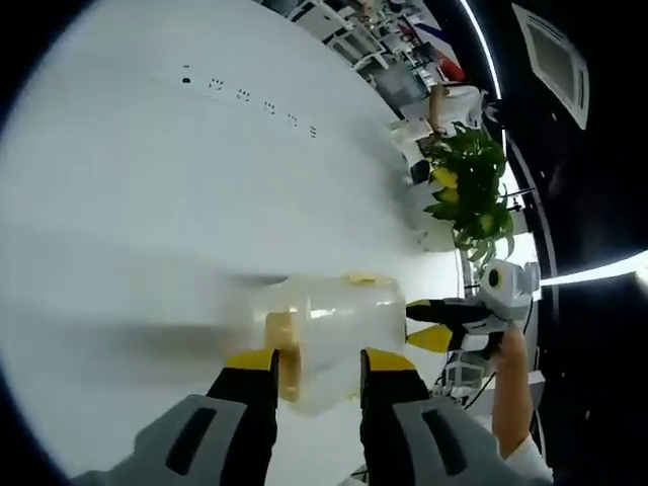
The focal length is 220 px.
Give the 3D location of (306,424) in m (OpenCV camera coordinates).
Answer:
(-0.017, 0.200, 0.187)

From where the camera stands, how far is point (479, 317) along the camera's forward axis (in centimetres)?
20.9

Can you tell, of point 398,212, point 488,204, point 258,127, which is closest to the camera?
point 258,127

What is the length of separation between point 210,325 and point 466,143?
571 millimetres

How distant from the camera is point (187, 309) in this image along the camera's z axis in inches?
5.43

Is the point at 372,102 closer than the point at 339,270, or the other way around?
the point at 339,270

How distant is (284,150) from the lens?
0.248m

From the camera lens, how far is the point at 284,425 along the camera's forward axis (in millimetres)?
168

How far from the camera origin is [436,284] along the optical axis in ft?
2.175

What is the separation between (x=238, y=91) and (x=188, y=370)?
12.23 inches

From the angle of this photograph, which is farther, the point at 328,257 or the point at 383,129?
the point at 383,129

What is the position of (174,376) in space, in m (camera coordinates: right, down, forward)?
(-0.111, 0.095, 0.114)

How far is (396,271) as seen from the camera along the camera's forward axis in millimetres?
415

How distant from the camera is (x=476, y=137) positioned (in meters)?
0.341

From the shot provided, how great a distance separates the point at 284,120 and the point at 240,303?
9.58 inches

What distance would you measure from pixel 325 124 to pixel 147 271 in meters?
0.353

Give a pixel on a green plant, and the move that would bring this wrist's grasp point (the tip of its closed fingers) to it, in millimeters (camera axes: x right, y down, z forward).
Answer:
(468,187), offset (319, -186, 242)

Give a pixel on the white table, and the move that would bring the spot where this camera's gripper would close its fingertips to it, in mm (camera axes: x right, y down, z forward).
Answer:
[182, 203], offset (-113, -91, 25)

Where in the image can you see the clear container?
(329, 334)

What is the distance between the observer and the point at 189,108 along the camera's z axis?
0.157 metres
